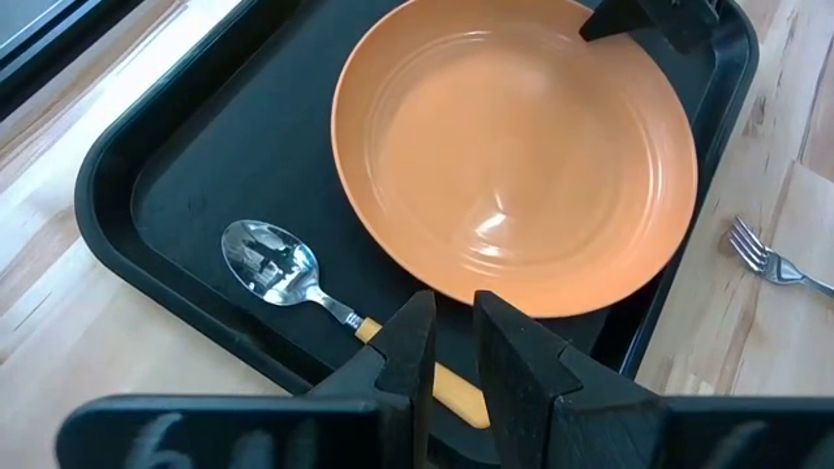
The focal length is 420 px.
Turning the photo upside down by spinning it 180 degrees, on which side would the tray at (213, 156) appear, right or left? right
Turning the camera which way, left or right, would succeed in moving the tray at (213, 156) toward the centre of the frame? left
